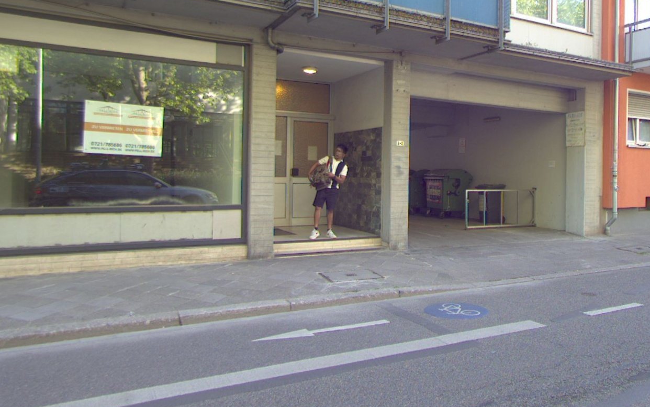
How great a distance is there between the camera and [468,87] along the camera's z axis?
10643 millimetres

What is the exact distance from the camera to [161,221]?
801 centimetres

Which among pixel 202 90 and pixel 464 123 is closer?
pixel 202 90

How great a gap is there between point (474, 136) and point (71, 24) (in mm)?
11112

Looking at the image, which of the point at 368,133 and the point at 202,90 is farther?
the point at 202,90

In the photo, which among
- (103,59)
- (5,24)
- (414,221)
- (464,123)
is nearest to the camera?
(5,24)

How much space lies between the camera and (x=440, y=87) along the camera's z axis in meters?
10.3

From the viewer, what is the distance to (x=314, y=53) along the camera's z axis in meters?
8.98

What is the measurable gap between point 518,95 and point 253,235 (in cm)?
685

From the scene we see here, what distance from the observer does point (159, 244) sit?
801 centimetres

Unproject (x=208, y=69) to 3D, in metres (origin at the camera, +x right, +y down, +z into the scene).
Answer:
(-1.88, -2.11, 8.57)

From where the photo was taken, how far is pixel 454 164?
16.1 m

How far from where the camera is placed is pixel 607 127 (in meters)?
11.4

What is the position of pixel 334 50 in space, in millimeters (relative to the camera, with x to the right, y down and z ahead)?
(167, -2551, 8812)

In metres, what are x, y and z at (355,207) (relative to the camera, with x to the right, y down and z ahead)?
(0.62, 0.06, 10.24)

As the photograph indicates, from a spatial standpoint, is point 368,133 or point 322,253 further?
point 368,133

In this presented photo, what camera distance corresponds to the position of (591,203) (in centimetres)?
1160

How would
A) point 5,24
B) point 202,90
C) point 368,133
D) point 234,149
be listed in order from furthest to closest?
point 202,90
point 368,133
point 234,149
point 5,24

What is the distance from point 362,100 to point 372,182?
164 centimetres

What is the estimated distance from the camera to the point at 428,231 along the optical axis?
11.1m

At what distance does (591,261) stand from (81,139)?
8.25 m

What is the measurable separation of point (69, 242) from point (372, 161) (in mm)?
5116

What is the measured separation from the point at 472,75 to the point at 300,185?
4.36m
